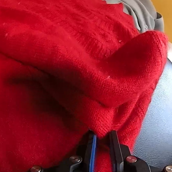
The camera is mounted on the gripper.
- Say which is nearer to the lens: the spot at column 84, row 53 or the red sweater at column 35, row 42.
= red sweater at column 35, row 42
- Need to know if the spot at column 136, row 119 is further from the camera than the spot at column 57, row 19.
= no
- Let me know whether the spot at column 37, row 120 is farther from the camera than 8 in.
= no
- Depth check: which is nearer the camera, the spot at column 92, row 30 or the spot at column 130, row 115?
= spot at column 130, row 115
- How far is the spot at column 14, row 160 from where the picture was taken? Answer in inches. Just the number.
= 3.3
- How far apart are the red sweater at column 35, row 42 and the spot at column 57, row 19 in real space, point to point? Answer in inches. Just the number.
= 4.0
